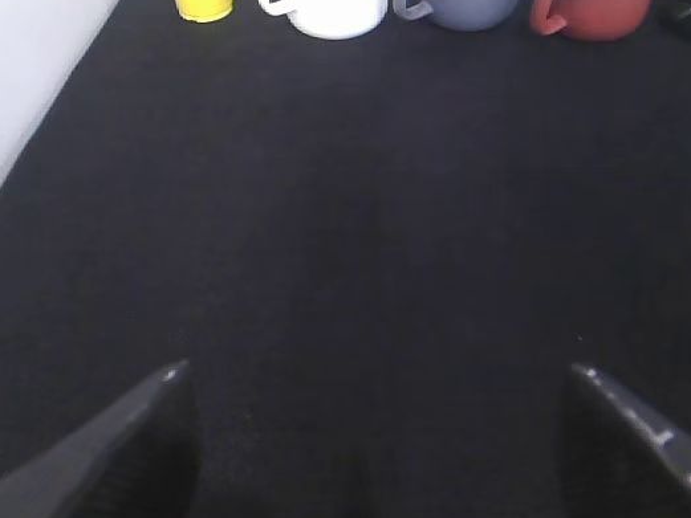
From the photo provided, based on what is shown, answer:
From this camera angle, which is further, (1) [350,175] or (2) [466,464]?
(1) [350,175]

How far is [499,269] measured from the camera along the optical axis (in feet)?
1.105

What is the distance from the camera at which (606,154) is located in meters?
0.398

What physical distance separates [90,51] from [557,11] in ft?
1.199

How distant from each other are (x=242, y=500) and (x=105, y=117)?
29.7cm

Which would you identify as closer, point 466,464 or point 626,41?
point 466,464

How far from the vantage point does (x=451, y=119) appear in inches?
16.94

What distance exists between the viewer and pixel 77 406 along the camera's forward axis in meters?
0.295

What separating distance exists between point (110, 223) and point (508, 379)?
0.770 feet

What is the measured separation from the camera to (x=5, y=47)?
1.489ft

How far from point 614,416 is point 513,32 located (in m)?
0.475

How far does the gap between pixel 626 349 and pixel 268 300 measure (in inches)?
6.76

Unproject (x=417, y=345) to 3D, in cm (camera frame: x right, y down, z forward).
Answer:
(3.4, 4.0, 30.6)

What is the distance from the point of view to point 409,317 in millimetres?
318

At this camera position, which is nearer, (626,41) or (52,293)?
(52,293)

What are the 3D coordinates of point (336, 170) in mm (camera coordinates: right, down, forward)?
(-6, -55, 400)

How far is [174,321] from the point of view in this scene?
324 mm

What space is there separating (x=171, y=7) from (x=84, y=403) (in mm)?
389

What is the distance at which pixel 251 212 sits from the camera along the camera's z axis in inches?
14.83

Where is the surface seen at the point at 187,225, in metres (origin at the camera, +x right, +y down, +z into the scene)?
(-0.089, -0.019, 0.372)

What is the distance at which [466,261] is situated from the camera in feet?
1.121
